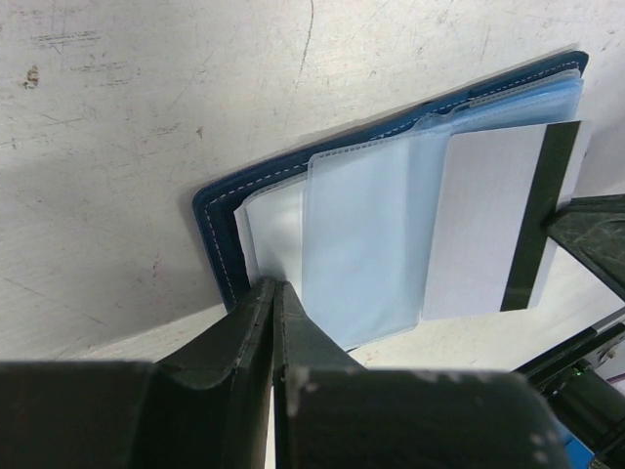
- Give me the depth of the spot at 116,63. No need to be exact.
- 9 cm
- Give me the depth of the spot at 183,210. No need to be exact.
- 12 cm
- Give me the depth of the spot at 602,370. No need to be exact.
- 51 cm
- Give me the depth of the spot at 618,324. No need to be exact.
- 47 cm
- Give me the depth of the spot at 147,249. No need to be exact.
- 12 cm
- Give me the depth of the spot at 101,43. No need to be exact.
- 9 cm
